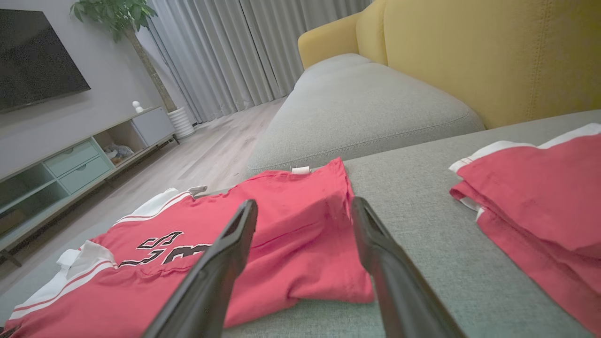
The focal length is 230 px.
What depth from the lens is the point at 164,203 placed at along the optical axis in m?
0.40

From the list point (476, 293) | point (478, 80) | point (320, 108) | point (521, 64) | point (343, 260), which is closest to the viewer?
point (476, 293)

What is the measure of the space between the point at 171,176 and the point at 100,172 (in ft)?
2.10

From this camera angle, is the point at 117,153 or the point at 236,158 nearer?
the point at 236,158

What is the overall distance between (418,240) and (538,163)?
10.2 centimetres

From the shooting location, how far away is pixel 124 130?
2353mm

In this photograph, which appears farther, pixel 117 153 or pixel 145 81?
pixel 145 81

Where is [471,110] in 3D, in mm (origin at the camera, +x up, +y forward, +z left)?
(164, 478, -360)

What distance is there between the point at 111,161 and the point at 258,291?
2.49 m

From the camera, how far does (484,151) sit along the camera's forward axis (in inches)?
7.79

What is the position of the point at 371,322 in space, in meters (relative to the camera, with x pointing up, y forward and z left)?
(-0.082, 0.140, -0.043)

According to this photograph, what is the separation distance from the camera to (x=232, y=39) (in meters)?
3.21

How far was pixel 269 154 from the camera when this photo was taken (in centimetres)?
56.3

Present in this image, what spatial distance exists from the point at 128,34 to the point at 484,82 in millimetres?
3618

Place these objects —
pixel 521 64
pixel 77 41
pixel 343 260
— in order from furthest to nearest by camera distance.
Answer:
pixel 77 41 > pixel 521 64 > pixel 343 260

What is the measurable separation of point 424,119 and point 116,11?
136.52 inches

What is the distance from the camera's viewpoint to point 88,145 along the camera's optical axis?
1.85 m

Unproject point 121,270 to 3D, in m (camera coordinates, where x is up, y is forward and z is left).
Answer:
(-0.090, 0.248, 0.196)

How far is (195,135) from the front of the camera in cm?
303.5

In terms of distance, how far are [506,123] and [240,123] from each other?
2736 mm

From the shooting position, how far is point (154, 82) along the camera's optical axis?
113.70 inches

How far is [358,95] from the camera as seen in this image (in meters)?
0.68

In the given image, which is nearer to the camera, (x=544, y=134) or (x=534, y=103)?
(x=544, y=134)
